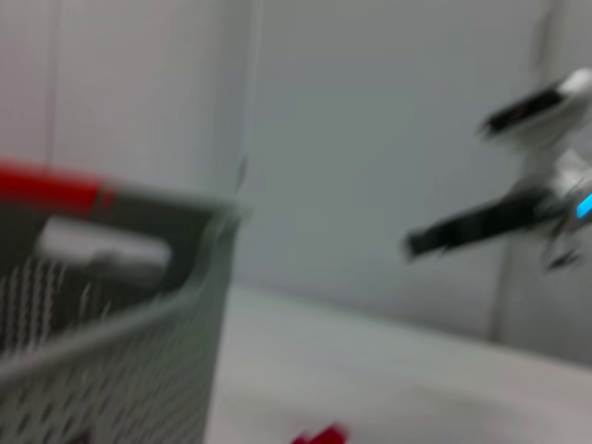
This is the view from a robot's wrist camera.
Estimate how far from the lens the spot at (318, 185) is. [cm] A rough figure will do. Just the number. 85
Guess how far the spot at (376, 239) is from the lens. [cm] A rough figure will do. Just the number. 83
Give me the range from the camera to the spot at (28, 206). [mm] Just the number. 416
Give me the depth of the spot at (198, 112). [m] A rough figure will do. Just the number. 0.76
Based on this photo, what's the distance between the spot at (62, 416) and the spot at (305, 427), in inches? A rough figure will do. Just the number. 13
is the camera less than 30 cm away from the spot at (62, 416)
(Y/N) Y
